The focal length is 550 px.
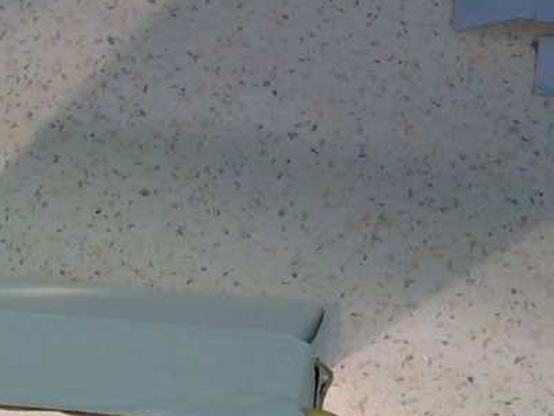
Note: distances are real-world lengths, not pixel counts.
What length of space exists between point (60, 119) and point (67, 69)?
24mm

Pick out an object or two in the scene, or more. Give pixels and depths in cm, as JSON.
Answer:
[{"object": "box", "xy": [49, 359], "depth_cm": 11.2}]

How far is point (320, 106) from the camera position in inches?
9.57

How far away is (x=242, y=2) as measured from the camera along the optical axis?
25.4cm

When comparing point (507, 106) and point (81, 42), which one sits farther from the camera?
point (81, 42)

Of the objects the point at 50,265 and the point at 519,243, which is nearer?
the point at 519,243

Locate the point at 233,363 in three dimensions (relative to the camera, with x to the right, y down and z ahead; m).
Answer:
(-0.008, 0.030, 0.105)

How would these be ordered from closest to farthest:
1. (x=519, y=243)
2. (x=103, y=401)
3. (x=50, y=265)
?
(x=103, y=401), (x=519, y=243), (x=50, y=265)

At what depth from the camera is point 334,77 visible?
0.801ft

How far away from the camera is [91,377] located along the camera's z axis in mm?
106

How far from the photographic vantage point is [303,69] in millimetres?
246

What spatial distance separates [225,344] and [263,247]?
5.00 inches

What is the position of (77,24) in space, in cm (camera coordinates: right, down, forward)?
(-9.4, -8.6, 26.3)

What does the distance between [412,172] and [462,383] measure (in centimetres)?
9.0

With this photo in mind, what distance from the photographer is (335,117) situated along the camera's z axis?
24.1cm

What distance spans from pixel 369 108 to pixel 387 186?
0.116ft

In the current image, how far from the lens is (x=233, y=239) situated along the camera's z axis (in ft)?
0.786

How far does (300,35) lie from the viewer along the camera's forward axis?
249 millimetres
